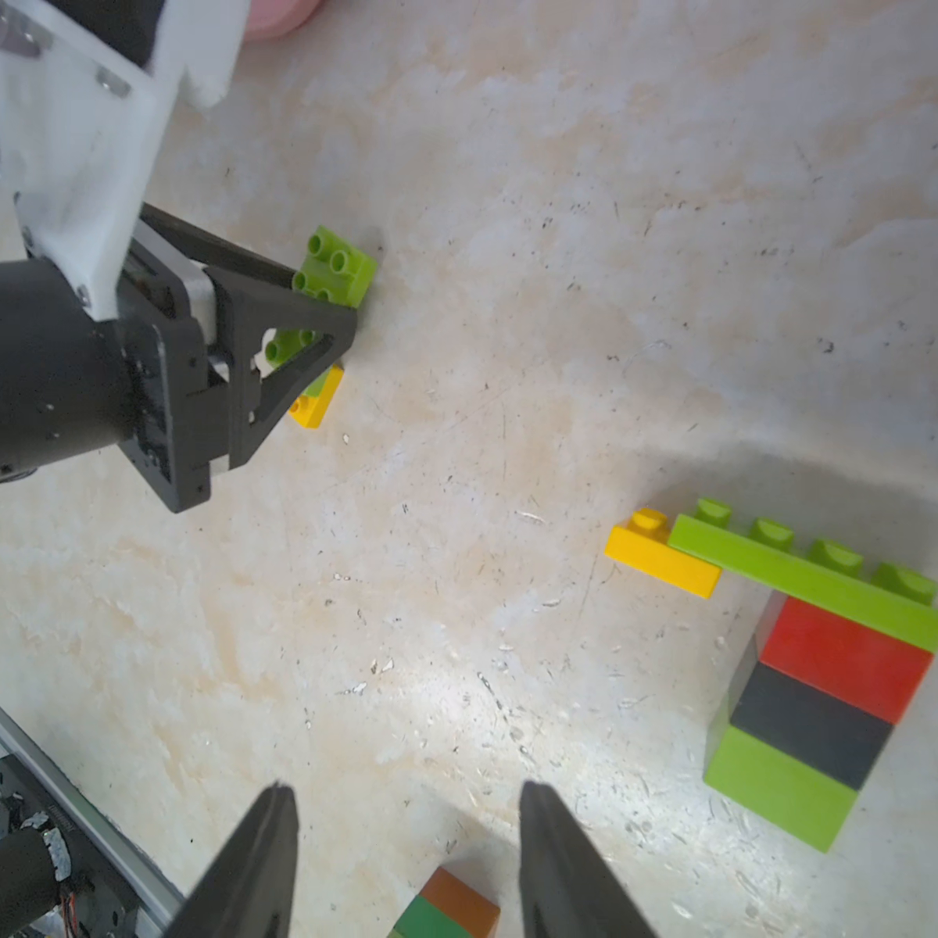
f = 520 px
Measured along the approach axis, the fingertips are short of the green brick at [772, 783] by thirty-six millimetres.
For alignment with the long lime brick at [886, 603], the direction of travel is right.
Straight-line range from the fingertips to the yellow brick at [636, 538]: one hundred six millimetres.
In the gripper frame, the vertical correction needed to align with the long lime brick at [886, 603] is six millimetres up.
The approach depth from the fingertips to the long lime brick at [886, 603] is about forty-seven millimetres.
